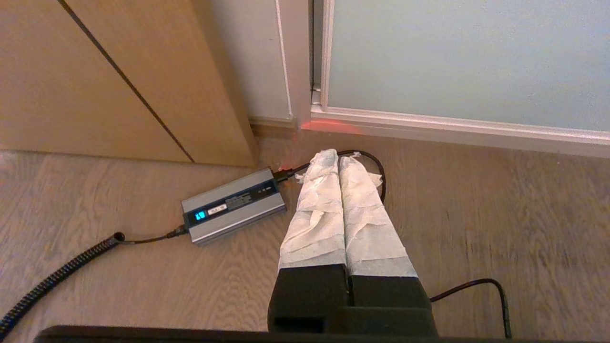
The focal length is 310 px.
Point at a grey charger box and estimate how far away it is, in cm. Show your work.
Location: (221, 210)
Edges: (185, 225), (278, 189)
Size in the image = sqrt((278 - 185)^2 + (225 - 189)^2) = 100 px
Real size: about 21.0 cm
Depth = focal length * real size / size in the image = 310 * 21.0 / 100 = 65.1 cm
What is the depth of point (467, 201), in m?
0.72
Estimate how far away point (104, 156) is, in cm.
76.7
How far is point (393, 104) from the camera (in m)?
0.71
